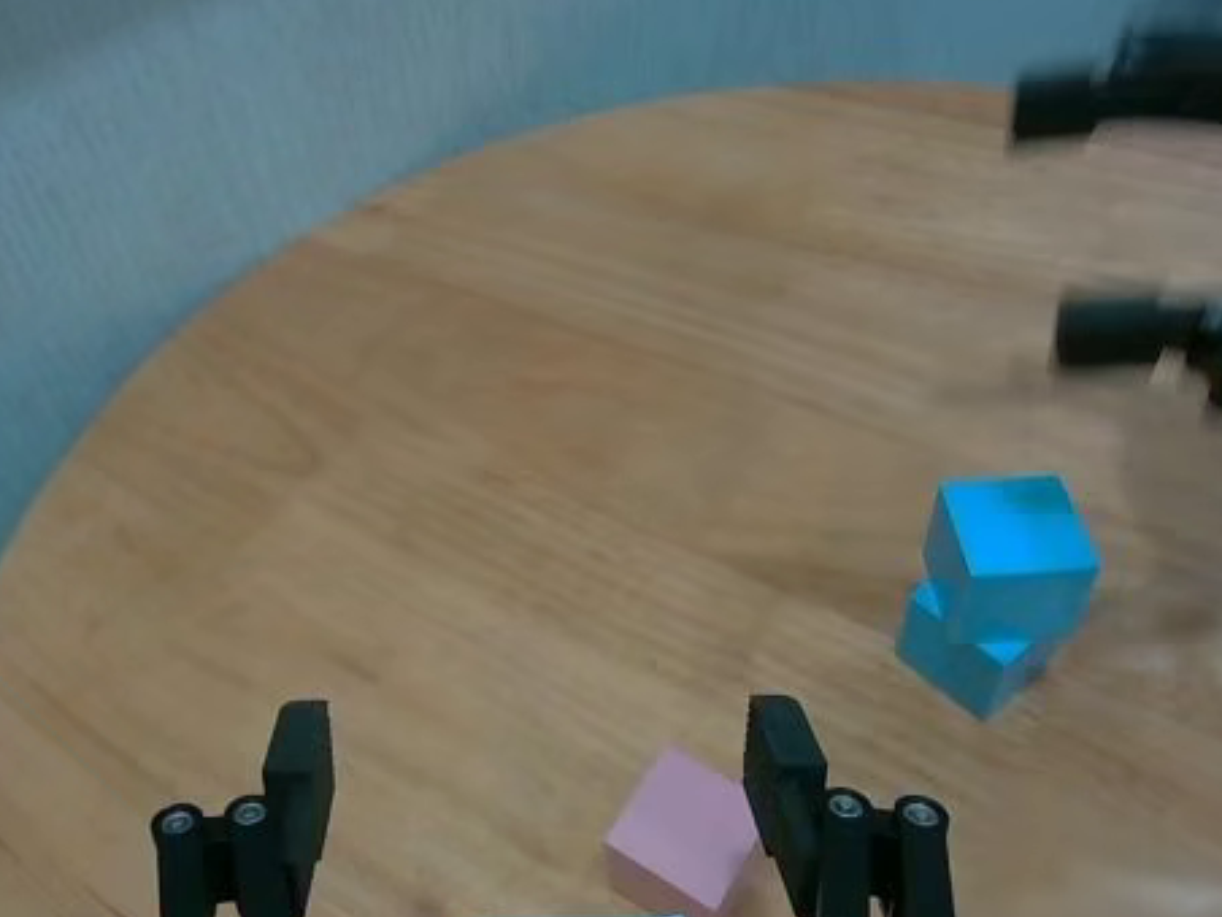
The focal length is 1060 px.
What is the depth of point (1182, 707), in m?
0.284
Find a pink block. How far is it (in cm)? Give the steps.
Position in the image: (682, 834)
Edge pixels: (623, 809), (747, 874)
Span in the image = √((747 - 623)² + (874 - 809)²) = 140 px
Physical span ≈ 3.2 cm
Depth = focal length · physical span / span in the image = 1060 · 3.2 / 140 = 24.2 cm
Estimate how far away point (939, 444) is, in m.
0.356
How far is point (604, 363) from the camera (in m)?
0.409
